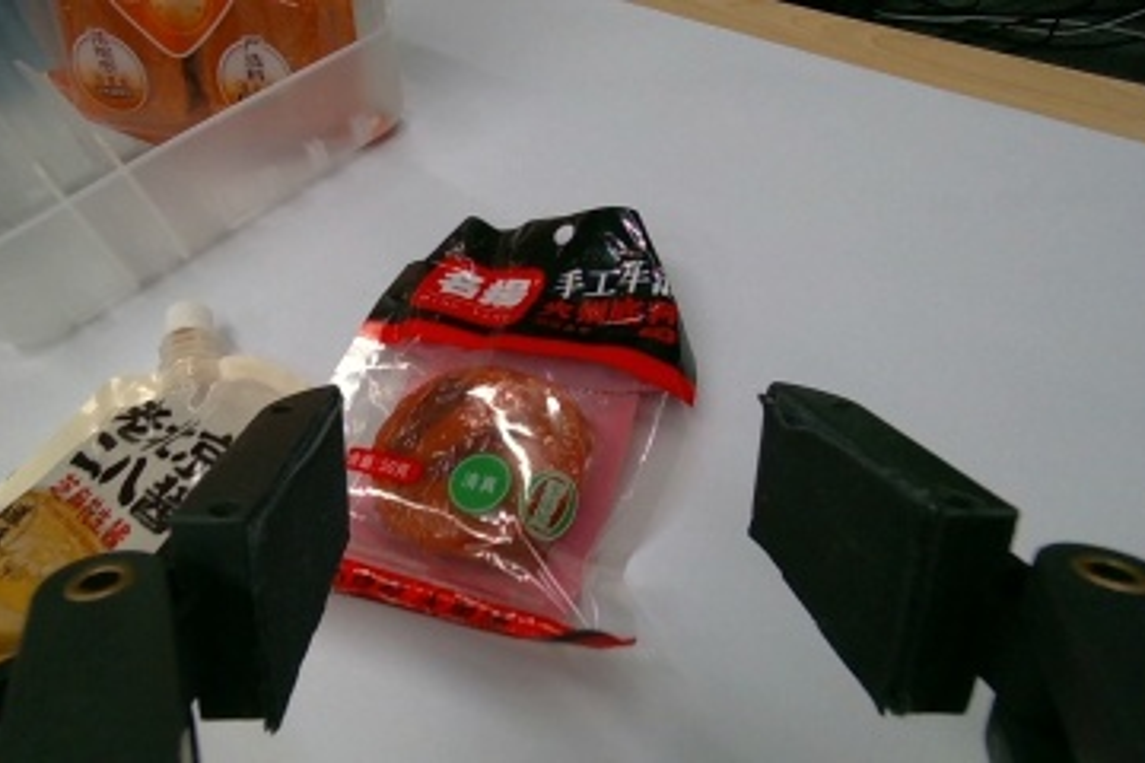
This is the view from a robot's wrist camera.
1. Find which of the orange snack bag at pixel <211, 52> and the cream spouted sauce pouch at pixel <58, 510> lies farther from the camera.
That's the orange snack bag.
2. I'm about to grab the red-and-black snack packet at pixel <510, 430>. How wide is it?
Around 11 cm across.
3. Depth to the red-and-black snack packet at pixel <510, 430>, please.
Maybe 19 cm.
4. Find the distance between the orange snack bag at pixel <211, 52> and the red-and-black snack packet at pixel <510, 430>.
I'd say 24 cm.
